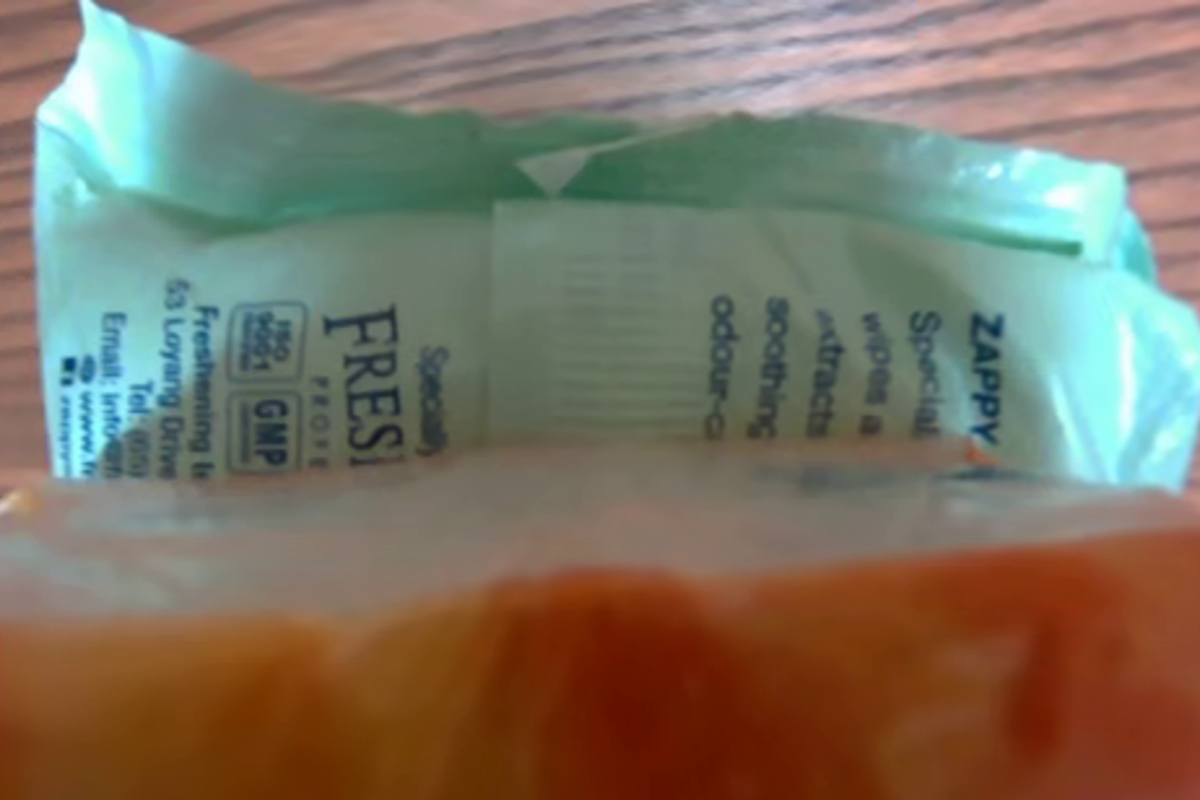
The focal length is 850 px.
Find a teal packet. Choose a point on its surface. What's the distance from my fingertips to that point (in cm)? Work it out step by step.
Where the fingertips would meet: at (579, 768), depth ≈ 9.5 cm
Teal packet: at (357, 284), depth ≈ 15.3 cm
Forward = object depth − fingertip depth = 15.3 − 9.5 = 5.8 cm
Right of the fingertips ≈ -4.1 cm
Down from the fingertips ≈ -6.7 cm
Straight-line distance = √(forward² + right² + down²) = √(5.8² + (-4.1)² + (-6.7)²) = 9.8 cm
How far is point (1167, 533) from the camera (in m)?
0.170
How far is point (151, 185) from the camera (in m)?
0.150
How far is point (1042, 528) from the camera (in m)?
0.161
